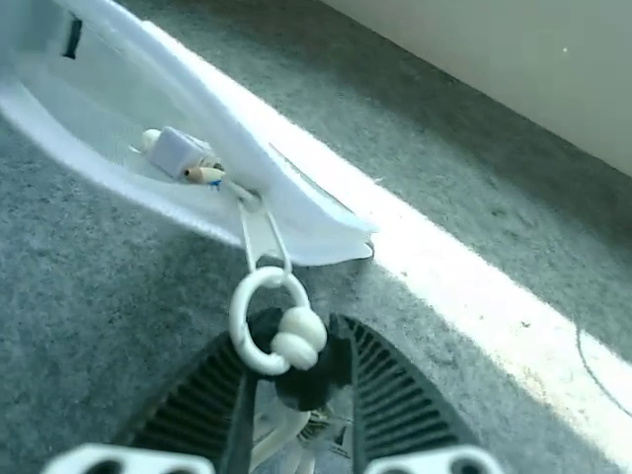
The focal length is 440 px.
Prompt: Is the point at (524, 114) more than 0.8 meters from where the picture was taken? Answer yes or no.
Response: No.

